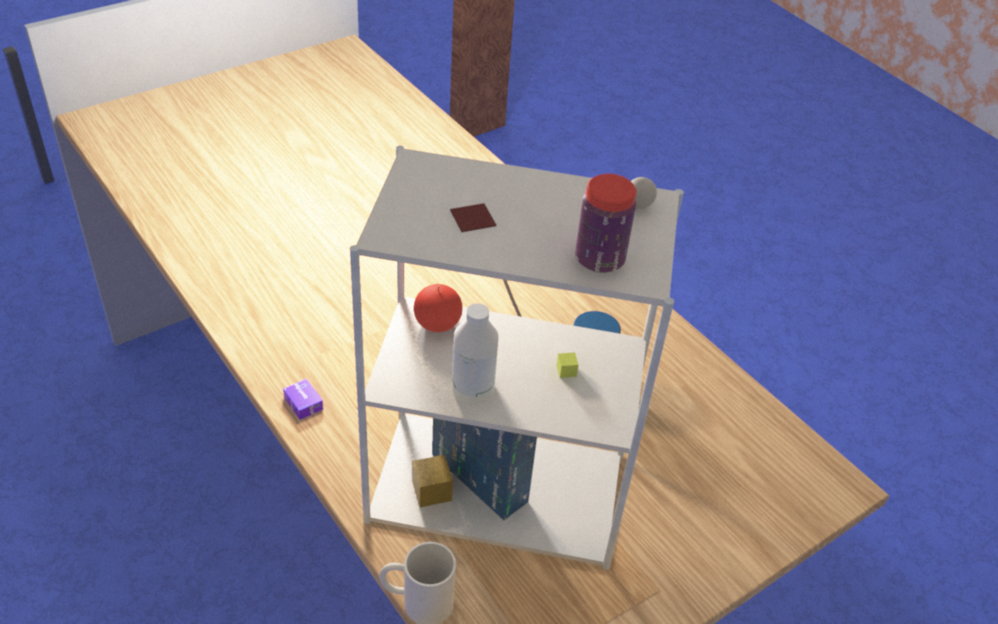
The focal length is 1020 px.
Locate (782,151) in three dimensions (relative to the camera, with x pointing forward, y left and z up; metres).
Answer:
(3.791, -1.049, 0.593)

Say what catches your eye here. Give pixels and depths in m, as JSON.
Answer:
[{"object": "mug", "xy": [426, 571], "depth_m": 1.509}, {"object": "cube", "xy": [567, 365], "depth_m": 1.450}]

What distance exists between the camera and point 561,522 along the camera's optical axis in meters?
1.613

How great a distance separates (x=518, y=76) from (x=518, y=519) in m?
2.764

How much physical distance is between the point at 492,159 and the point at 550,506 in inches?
38.26

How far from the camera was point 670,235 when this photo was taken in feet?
4.200

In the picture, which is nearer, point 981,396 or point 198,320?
point 198,320

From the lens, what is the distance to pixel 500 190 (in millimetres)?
1327

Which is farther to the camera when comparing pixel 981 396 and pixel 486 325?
pixel 981 396

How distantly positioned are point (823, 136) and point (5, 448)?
9.746 ft

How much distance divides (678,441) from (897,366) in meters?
1.507

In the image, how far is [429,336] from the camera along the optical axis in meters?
1.511

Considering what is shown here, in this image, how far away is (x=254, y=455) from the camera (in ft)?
8.610

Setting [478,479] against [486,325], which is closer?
[486,325]

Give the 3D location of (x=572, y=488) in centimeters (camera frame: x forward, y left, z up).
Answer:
(166.3, -12.0, -28.7)

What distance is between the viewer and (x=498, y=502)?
1.594 meters

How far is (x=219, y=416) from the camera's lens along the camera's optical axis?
2.709m

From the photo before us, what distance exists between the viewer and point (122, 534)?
2429mm
